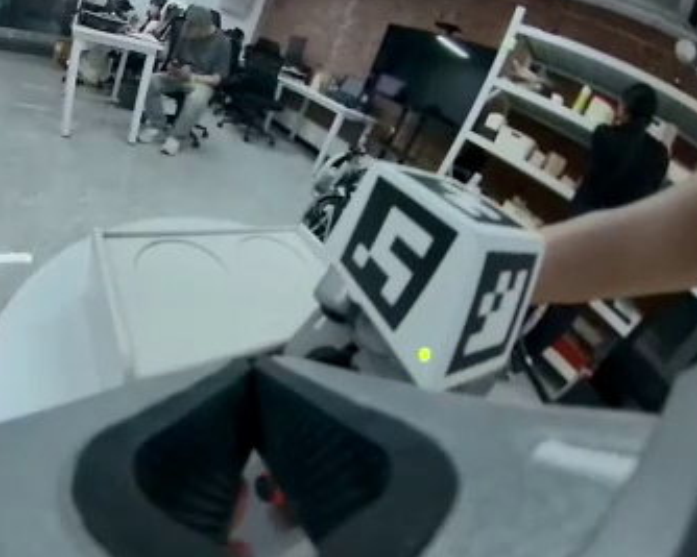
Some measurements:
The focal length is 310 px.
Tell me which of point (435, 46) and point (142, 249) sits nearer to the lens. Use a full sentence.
Of point (435, 46) and point (142, 249), the lower depth value goes to point (142, 249).

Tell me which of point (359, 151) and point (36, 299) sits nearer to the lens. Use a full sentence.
Of point (359, 151) and point (36, 299), the lower depth value goes to point (36, 299).

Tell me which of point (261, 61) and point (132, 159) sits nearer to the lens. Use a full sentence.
Of point (261, 61) and point (132, 159), the lower depth value goes to point (132, 159).

